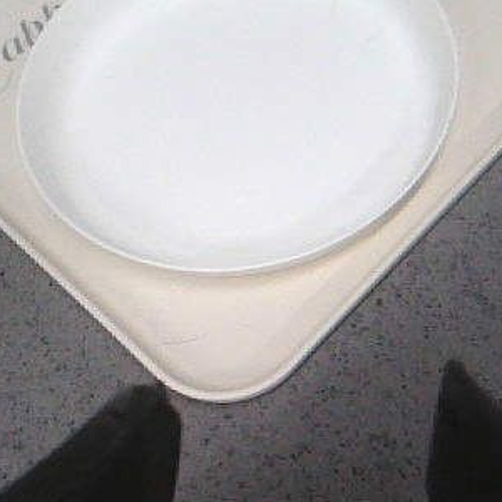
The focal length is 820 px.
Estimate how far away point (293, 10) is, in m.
0.38
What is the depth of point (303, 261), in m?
0.31
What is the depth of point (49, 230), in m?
0.33
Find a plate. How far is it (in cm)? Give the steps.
Location: (238, 96)
Edges: (18, 134), (456, 61)
Span in the image = √((456 - 18)² + (134 - 61)²) = 444 px
True span ≈ 18.4 cm
Distance = focal length × true span / span in the image = 820 × 18.4 / 444 = 34.0 cm
